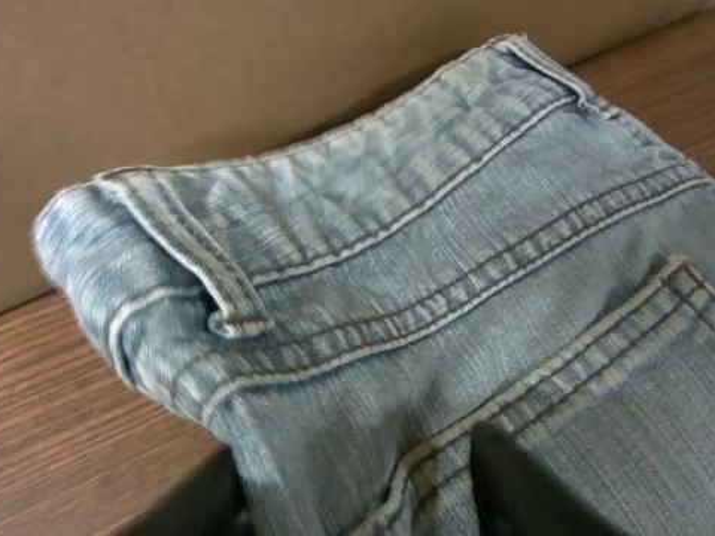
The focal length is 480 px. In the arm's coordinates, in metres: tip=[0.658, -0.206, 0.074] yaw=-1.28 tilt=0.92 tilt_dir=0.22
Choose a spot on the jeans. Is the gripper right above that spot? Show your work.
Jeans: pixel (475, 262)
Where the gripper would land: (372, 453)
Gap right in the picture ≈ 0.029 m
Gap up in the picture ≈ 0.053 m
Picture right, in the arm's axes = (cos(yaw), sin(yaw)) = (cos(-1.28), sin(-1.28)) = (0.287, -0.958)
Picture up, in the arm's axes = (-sin(yaw), cos(yaw)) = (0.958, 0.287)
Move = gap right × picture right + gap up × picture up = 0.029 × (0.287, -0.958) + 0.053 × (0.958, 0.287) = (0.059, -0.013) m
Target = tip + move = (0.658, -0.206) + (0.059, -0.013) = (0.717, -0.219) m
Length of the move = √(0.059² + (-0.013)²) = 0.060 m
Lined up (within 0.02 m)? 0.060 ≥ 0.02, so no
